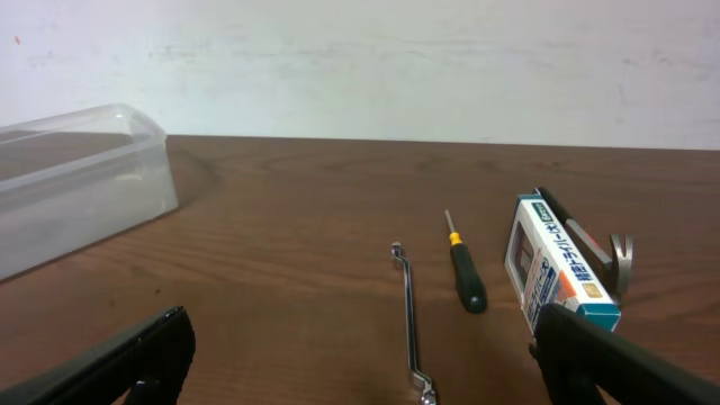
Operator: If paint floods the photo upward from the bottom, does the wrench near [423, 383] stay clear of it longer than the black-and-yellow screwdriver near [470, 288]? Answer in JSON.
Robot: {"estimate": "no"}
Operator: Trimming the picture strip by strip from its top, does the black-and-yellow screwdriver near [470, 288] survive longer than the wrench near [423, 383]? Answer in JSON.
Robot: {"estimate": "no"}
